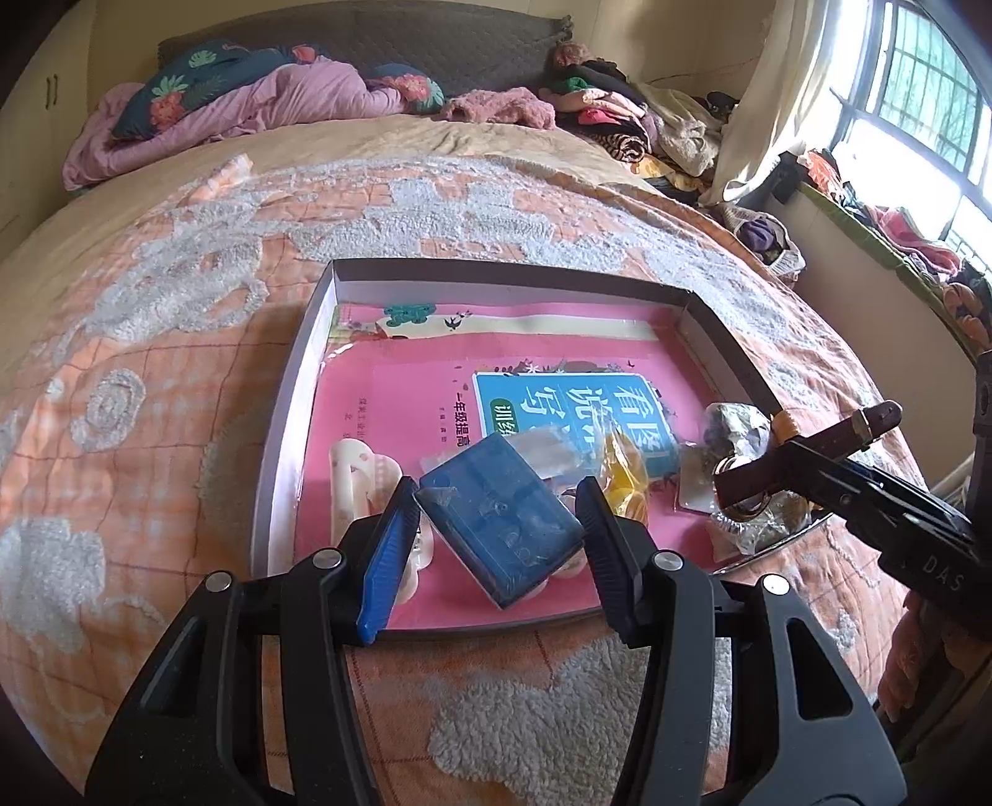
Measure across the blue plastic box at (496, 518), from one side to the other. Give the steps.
True size ≈ 3.0 cm
Edges: (454, 552), (543, 481)
Apparent size = √((543 - 454)² + (552 - 481)²) = 114 px
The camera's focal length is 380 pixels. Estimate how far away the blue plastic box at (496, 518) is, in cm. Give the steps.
Distance = focal length · true size / apparent size = 380 · 3.0 / 114 = 10.0 cm
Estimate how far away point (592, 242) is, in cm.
43.1
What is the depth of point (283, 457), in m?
0.149
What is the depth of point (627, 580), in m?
0.072
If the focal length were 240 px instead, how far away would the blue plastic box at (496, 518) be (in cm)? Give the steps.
Distance = focal length · true size / apparent size = 240 · 3.0 / 114 = 6.3 cm
